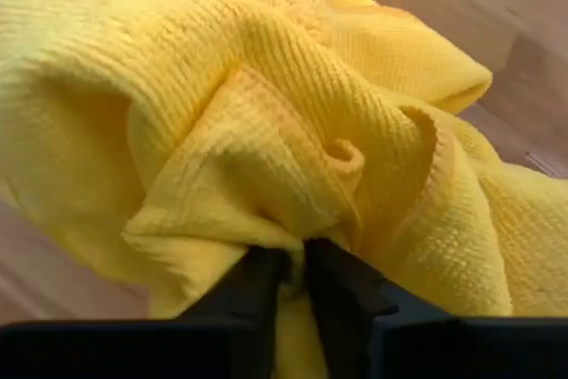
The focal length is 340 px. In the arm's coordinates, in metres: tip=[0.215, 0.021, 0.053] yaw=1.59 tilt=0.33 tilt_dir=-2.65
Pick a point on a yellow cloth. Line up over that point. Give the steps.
Yellow cloth: pixel (200, 127)
Spot straight below the gripper: (296, 247)
Gap right in the image ≈ -0.021 m
Gap up in the image ≈ 0.034 m
Image right, in the arm's axes = (cos(yaw), sin(yaw)) = (cos(1.59), sin(1.59)) = (-0.019, 1.000)
Image up, in the arm's axes = (-sin(yaw), cos(yaw)) = (-1.000, -0.019)
Move = gap right × image right + gap up × image up = -0.021 × (-0.019, 1.000) + 0.034 × (-1.000, -0.019) = (-0.034, -0.022) m
New position = tip + move = (0.215, 0.021) + (-0.034, -0.022) = (0.181, -0.001) m
Length of the move = √((-0.034)² + (-0.022)²) = 0.040 m
Lined up to begin with (within 0.02 m)? 0.040 ≥ 0.02, so no
